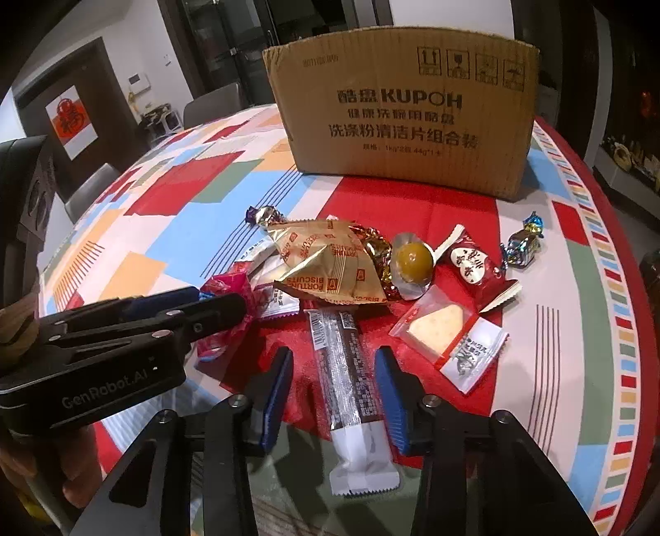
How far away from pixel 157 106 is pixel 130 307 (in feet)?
8.04

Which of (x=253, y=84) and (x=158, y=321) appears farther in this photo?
(x=253, y=84)

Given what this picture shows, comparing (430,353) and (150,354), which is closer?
(150,354)

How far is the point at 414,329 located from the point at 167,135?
94.61 inches

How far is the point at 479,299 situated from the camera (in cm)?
13.6

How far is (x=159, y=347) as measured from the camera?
6.5 centimetres

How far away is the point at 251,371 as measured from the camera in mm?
147

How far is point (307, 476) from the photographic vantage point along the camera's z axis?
0.10 metres

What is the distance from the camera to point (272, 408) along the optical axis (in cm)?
7.7

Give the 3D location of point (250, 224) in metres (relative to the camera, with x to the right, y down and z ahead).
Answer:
(-0.082, -0.059, 0.237)

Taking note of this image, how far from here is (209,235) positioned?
0.796 ft

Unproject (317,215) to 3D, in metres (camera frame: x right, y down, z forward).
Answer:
(-0.014, -0.061, 0.223)

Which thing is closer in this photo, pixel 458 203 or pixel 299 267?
pixel 299 267

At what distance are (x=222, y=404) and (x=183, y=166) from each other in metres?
0.54

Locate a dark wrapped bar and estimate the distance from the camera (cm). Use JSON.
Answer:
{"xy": [351, 371], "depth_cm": 12.0}

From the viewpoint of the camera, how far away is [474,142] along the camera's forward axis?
162 mm

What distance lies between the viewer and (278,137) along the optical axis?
384 mm

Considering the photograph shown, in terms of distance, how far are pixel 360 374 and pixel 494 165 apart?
0.20 metres
